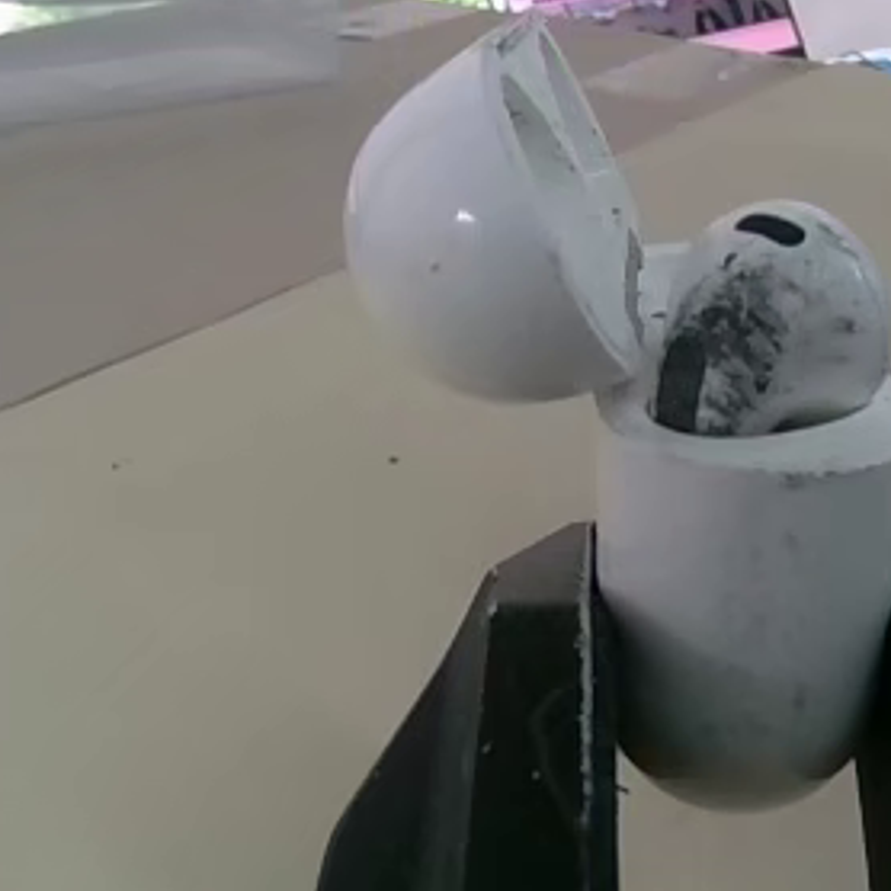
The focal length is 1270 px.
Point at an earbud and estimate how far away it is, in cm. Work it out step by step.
Position in the image: (777, 341)
Opposite edges: (772, 203), (772, 431)
Size in the image = 431 - 203 = 228 px
Real size ~ 1.4 cm
Distance = focal length * real size / size in the image = 1270 * 1.4 / 228 = 7.8 cm
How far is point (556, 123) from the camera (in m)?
0.075
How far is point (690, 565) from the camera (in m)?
0.074
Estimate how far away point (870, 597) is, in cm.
7.7
